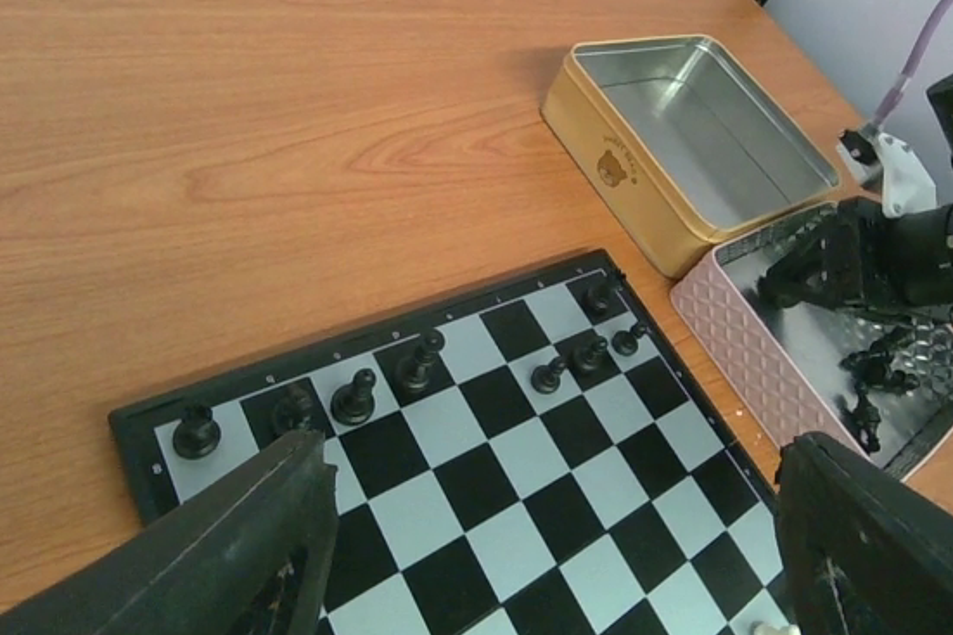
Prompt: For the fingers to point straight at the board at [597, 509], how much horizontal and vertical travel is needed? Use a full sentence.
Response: The alignment correction needed for the board in the gripper frame is 2.1 centimeters to the right and 18.8 centimeters down.

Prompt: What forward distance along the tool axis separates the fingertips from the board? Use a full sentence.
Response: Moving straight along its axis, the tool tip reaches the level of the board after 16.8 centimeters.

